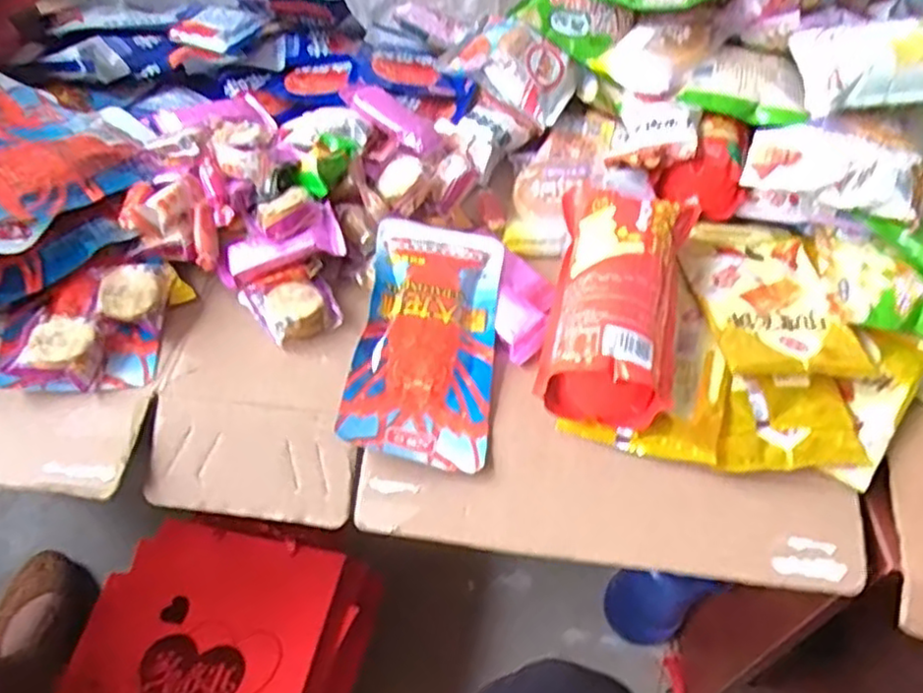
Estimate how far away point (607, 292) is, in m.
0.468
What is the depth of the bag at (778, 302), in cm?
53.7
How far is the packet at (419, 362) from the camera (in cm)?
50.2
